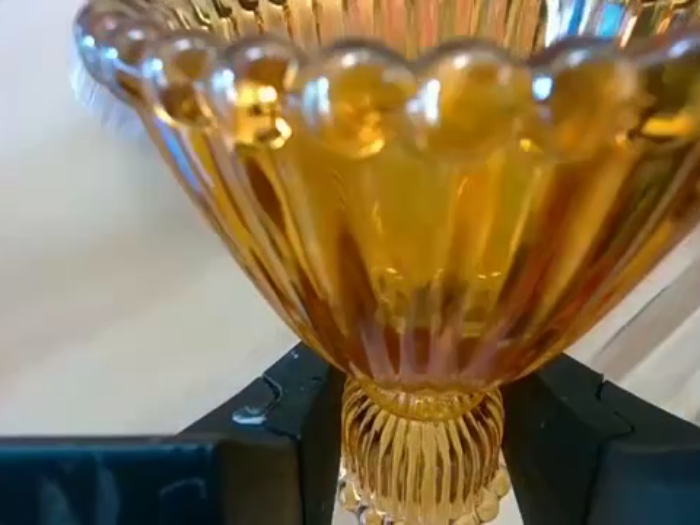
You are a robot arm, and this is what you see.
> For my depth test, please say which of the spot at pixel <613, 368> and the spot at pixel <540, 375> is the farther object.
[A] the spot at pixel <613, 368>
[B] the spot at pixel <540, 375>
A
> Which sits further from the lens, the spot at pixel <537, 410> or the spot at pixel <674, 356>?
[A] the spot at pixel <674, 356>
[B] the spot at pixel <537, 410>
A
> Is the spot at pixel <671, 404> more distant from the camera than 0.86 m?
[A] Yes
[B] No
B
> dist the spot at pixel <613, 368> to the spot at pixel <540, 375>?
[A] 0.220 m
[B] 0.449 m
B
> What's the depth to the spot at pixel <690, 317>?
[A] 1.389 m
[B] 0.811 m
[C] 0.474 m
C
